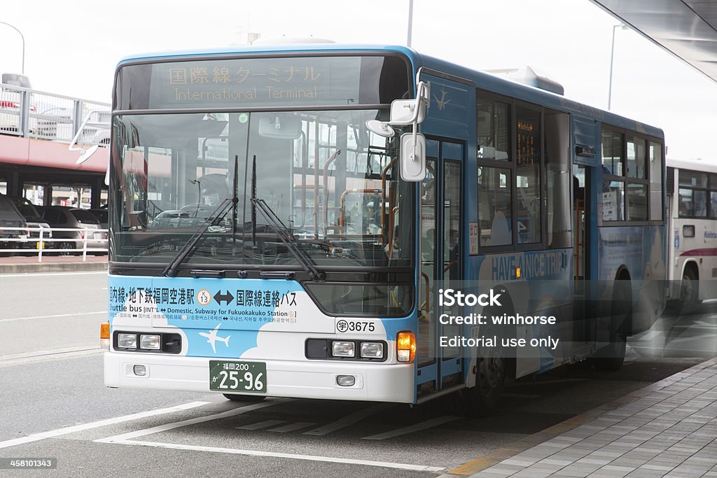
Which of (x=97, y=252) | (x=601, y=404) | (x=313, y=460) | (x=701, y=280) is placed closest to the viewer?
(x=313, y=460)

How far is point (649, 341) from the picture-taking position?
1603cm

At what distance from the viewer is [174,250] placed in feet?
24.7

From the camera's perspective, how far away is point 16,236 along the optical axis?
3147cm

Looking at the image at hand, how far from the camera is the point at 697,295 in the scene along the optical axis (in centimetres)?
2259

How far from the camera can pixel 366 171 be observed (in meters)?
7.12

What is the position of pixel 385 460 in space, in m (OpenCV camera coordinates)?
(0.19, 1.59, 6.96)

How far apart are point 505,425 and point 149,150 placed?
3865 millimetres

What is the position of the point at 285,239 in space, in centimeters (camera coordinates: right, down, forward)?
(-55, 0, 727)

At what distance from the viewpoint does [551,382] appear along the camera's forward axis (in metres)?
11.4

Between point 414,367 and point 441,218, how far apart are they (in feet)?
4.22

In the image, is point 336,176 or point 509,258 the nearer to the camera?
point 336,176

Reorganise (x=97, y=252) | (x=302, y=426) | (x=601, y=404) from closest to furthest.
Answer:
(x=302, y=426)
(x=601, y=404)
(x=97, y=252)

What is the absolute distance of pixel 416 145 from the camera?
22.7 ft

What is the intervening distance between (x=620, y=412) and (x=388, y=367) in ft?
8.89

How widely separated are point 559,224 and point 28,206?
28.4 metres

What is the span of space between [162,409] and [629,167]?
680cm

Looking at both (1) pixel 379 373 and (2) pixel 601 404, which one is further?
(2) pixel 601 404

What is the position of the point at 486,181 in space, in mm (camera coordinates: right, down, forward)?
(1115, -501, 8500)

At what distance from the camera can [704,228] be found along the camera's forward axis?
73.4 ft

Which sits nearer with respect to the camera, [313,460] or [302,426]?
[313,460]

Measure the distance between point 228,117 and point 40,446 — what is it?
9.22 ft

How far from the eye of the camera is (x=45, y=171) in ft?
134
